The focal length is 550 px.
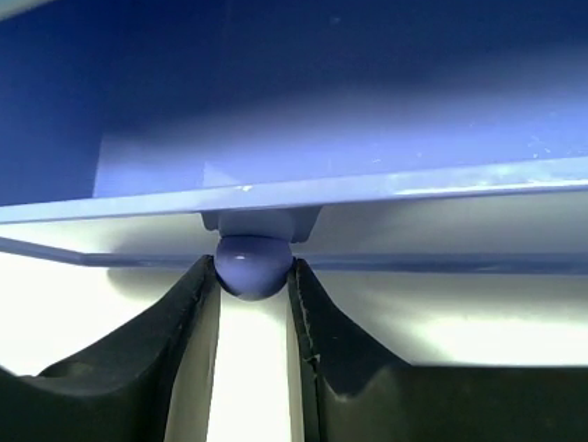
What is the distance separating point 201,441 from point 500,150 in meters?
0.11

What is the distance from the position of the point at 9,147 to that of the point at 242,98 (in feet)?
0.28

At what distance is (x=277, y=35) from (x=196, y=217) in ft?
0.37

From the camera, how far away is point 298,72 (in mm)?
190

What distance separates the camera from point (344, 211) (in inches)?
3.88

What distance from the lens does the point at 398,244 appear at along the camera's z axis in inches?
5.14

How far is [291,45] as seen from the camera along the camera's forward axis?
19.4 centimetres

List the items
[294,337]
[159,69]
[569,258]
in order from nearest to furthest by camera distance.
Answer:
1. [294,337]
2. [569,258]
3. [159,69]

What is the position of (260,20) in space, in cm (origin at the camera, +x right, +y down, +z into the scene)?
(-1.3, -7.5, 20.3)

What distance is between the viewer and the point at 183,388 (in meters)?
0.08

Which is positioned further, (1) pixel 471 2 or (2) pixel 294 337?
(1) pixel 471 2

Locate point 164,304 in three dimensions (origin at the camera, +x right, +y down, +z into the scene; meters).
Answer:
(-0.026, 0.016, 0.108)

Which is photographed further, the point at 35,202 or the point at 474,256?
the point at 35,202

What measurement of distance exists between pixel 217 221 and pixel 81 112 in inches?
5.30

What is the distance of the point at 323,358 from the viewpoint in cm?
8.2

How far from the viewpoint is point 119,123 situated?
0.23 meters

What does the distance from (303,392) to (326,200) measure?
0.119 ft

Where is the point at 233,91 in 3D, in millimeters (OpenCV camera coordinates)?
(-23, -48, 203)

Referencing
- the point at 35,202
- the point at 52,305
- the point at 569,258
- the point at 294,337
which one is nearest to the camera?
the point at 294,337

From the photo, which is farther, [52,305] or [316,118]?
[52,305]

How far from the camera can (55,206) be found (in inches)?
4.83

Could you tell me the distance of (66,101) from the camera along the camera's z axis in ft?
0.69

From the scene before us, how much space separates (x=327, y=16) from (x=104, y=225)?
109 mm
